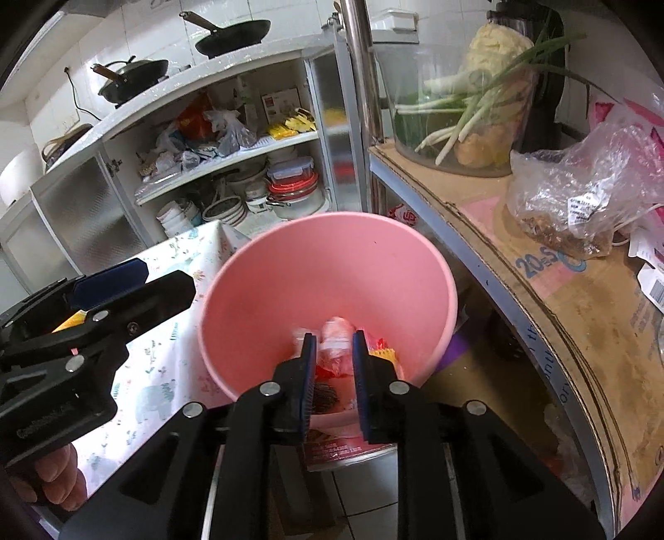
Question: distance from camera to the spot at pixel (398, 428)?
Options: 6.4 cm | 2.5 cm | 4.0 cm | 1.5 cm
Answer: 6.4 cm

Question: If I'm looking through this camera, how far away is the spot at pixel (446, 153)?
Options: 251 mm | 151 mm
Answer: 251 mm

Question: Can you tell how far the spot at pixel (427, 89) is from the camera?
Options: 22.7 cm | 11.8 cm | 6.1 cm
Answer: 22.7 cm

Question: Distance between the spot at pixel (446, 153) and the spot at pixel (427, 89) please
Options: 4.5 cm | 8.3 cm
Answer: 8.3 cm

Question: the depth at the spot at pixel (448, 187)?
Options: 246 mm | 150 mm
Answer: 246 mm

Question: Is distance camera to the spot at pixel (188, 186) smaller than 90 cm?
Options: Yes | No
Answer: No

